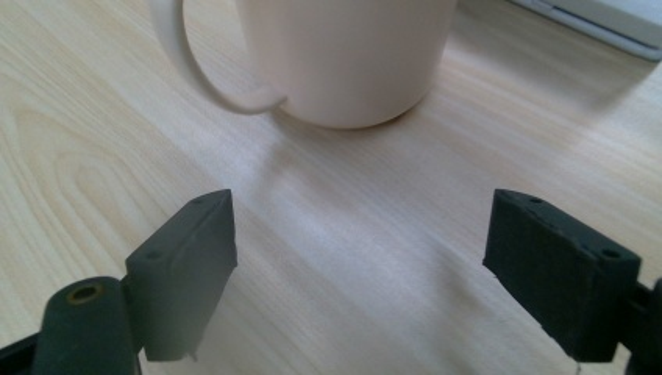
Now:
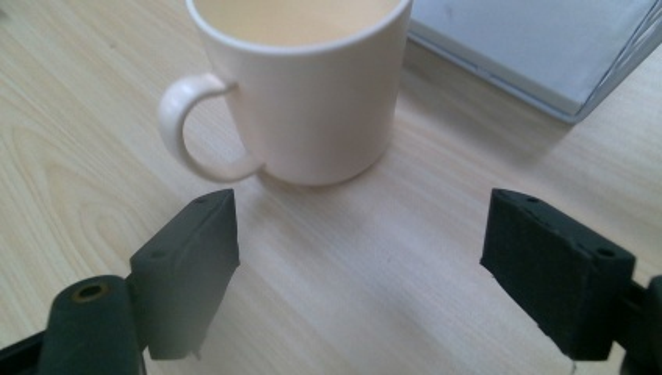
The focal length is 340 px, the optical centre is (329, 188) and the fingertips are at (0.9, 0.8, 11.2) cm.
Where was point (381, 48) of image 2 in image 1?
out of view
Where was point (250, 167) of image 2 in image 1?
[268, 100]
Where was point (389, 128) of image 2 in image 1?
[435, 70]
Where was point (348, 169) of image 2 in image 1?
[385, 113]
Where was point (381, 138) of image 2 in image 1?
[425, 81]
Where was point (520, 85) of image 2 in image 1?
[592, 15]
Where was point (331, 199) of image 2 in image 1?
[366, 146]
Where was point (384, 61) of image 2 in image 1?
out of view
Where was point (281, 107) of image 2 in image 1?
out of view
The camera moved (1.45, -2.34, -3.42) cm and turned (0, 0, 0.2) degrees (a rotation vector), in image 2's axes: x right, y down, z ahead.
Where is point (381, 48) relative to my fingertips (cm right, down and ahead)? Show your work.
In image 1: out of view, so can't triangulate
Depth by eye ~ 11.1 cm
Right of the camera = (x - centre x) * depth / focal length = (381 - 329) * 11.1 / 340 = 1.7 cm
Down from the camera = (y - centre y) * depth / focal length = (48 - 188) * 11.1 / 340 = -4.6 cm
Offset = (right, down, depth) - fingertips = (1.7, -4.6, 11.1) - (0.9, 0.8, 11.2) = (0.8, -5.4, -0.1) cm
Between the fingers? no
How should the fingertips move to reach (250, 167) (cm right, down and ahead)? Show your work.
In image 1: (268, 100)
Lens distortion: small
With the camera's turn undone = (268, 100) rotated by (0, 0, -0.2) degrees = (268, 100)
Parallax in y = 100 - 167 = -67 px
Pixels from centre = 100 - 188 = -88 px
Depth = (focal length * move down - pixels from centre * move ahead) / parallax = (340 * (-2.34) - (-88) * (-3.42)) / (-67) = (-795.6 - 300.96) / (-67) = -1096.56 / (-67) = 16.4 cm
Right of the camera = (x - centre x) * depth / focal length = (250 - 329) * 16.4 / 340 = -3.8 cm
Down from the camera = (y - centre y) * depth / focal length = (167 - 188) * 16.4 / 340 = -1.0 cm
Offset = (right, down, depth) - fingertips = (-3.8, -1.0, 16.4) - (0.9, 0.8, 11.2) = (-4.7, -1.8, 5.2) cm
Between the fingers? no
